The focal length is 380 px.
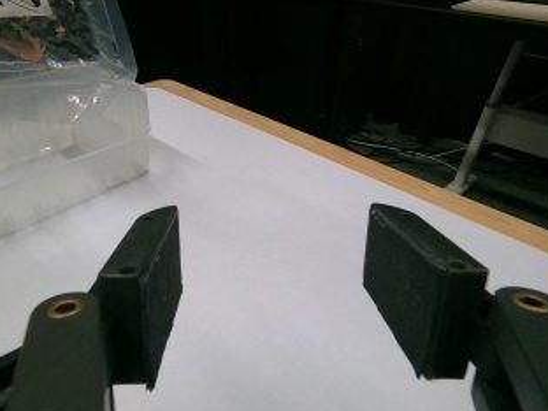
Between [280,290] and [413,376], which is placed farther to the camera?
[280,290]

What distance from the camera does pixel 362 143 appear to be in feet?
6.744

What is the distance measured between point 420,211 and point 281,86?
146.5 centimetres

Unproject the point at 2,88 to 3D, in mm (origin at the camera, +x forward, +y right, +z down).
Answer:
(284, -215, -93)

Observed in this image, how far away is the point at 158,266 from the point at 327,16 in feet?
5.249

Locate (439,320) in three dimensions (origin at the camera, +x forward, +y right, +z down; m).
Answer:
(0.075, 0.031, 0.022)

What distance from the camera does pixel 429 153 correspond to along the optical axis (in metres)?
2.017

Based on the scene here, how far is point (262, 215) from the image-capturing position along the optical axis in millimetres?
382

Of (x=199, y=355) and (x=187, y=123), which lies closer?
(x=199, y=355)

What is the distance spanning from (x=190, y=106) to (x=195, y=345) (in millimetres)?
432

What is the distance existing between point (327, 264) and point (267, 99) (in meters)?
1.611

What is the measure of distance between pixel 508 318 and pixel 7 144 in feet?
1.599

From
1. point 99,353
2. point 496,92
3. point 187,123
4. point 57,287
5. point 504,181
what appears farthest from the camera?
point 504,181

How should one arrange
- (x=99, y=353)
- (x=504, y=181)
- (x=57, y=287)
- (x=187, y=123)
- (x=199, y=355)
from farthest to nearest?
(x=504, y=181)
(x=187, y=123)
(x=57, y=287)
(x=199, y=355)
(x=99, y=353)

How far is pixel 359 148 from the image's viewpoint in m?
2.004

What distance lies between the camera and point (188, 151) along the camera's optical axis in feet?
1.565

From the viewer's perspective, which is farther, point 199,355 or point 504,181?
point 504,181

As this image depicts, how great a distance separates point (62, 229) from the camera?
13.31 inches

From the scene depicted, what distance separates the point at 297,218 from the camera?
384mm

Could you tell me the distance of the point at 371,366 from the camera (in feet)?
0.851

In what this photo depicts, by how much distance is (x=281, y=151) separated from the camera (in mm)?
496

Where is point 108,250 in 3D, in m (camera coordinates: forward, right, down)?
(0.322, -0.145, 0.039)

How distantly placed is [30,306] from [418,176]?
1.791 m
